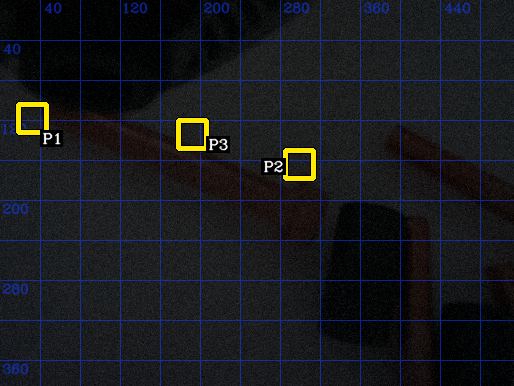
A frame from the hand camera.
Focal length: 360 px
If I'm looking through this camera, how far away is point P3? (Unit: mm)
Around 212 mm.
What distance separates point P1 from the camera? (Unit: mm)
Around 202 mm.
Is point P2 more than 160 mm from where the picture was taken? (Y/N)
Y.
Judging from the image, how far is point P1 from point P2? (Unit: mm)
Around 152 mm.
